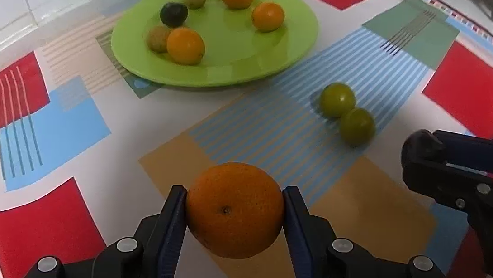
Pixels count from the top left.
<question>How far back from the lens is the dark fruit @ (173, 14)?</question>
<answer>28.1cm</answer>
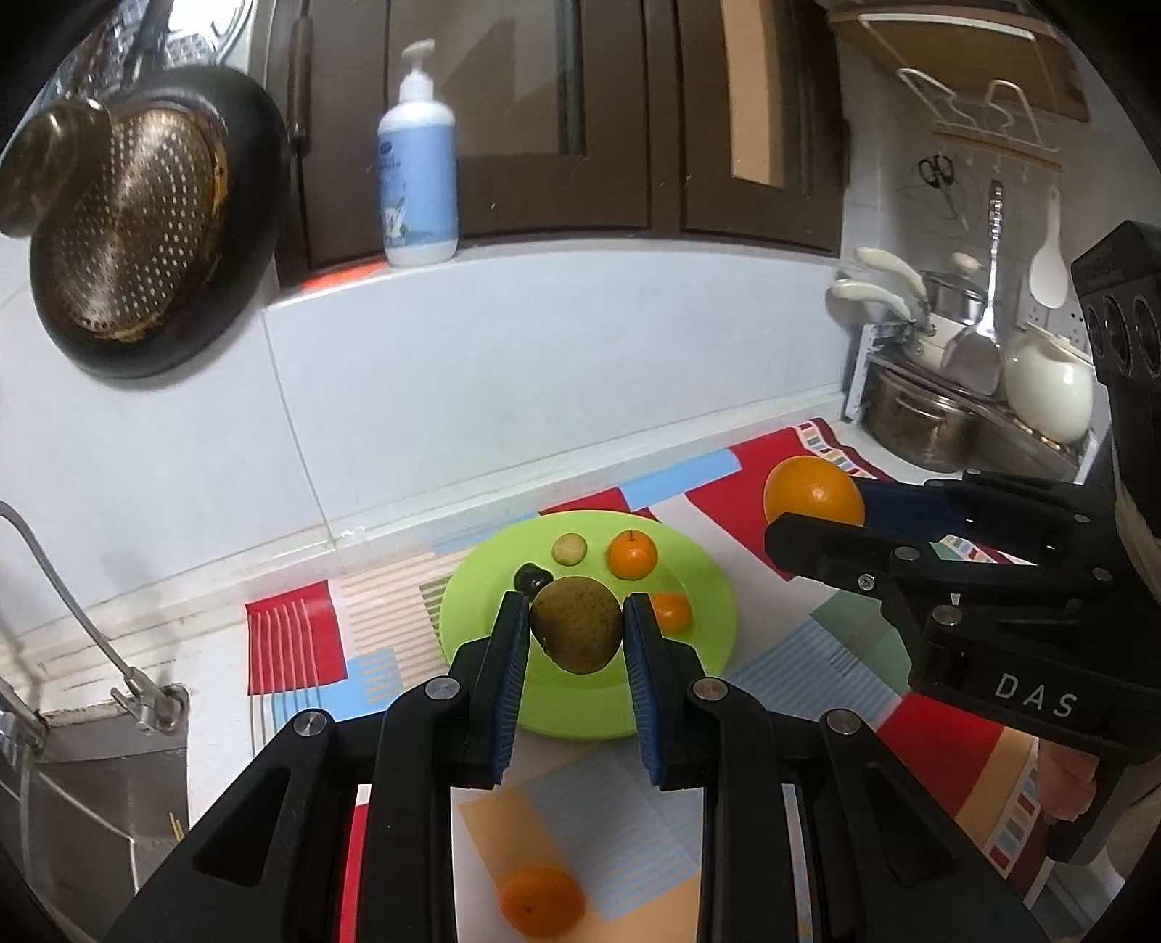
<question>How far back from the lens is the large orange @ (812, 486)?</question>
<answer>12.5cm</answer>
